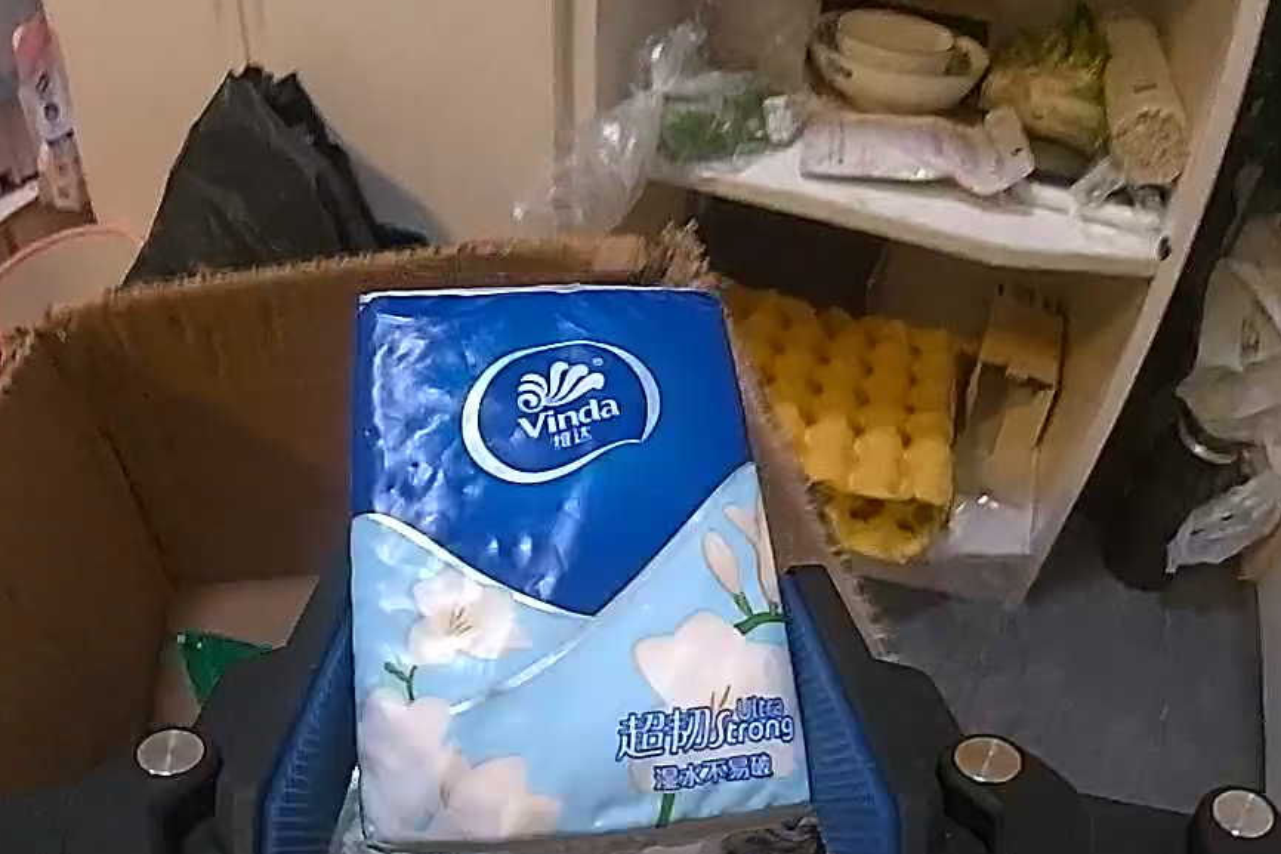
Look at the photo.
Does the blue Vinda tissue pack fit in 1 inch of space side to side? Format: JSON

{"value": false}

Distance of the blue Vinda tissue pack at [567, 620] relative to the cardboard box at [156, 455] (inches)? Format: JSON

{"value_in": 10.3}

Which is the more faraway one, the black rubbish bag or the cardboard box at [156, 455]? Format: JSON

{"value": "black rubbish bag"}

